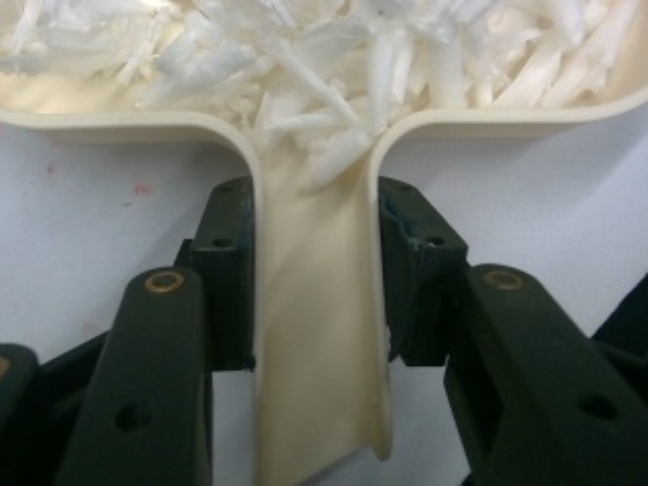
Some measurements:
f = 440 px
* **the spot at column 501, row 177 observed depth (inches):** 4.6
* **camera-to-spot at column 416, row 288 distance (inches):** 2.9
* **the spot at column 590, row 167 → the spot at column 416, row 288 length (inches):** 3.0
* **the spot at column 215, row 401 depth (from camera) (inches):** 4.3
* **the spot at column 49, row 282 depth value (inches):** 4.2
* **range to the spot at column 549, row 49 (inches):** 4.1
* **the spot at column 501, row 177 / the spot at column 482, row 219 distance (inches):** 0.5
